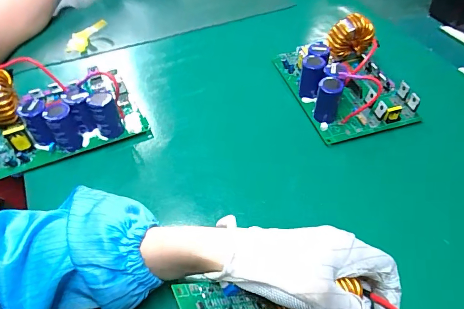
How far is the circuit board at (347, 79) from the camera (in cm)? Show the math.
Endpoints: (346, 15), (415, 124)
Actual size ≈ 17.4 cm
Apparent size = √((415 − 346)² + (124 − 15)²) = 129 px
Focal length ≈ 350 px
Distance = focal length × actual size / apparent size = 350 × 17.4 / 129 = 47.2 cm
